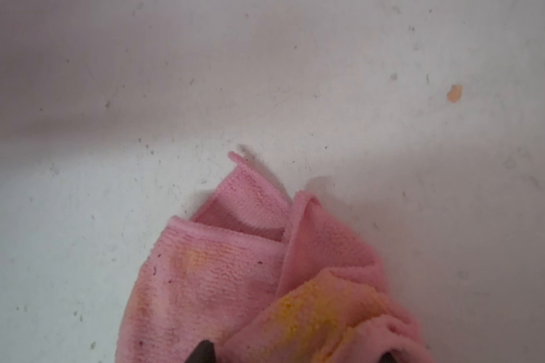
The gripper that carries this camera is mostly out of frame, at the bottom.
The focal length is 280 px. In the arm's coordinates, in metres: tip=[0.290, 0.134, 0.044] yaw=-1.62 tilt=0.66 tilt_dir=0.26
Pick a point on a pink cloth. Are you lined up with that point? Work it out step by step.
Pink cloth: pixel (229, 274)
Where the gripper would land if lowered vertically: (309, 328)
Error right in the picture: about -0.035 m
Error up in the picture: about 0.021 m
Picture right, in the arm's axes = (cos(yaw), sin(yaw)) = (cos(-1.62), sin(-1.62)) = (-0.049, -0.999)
Picture up, in the arm's axes = (-sin(yaw), cos(yaw)) = (0.999, -0.049)
Move = error right * picture right + error up * picture up = -0.035 * (-0.049, -0.999) + 0.021 * (0.999, -0.049) = (0.023, 0.034) m
New position = tip + move = (0.290, 0.134) + (0.023, 0.034) = (0.313, 0.168) m
Length of the move = sqrt(0.023^2 + 0.034^2) = 0.041 m
Lined up (within 0.02 m)? 0.041 >= 0.02, so no
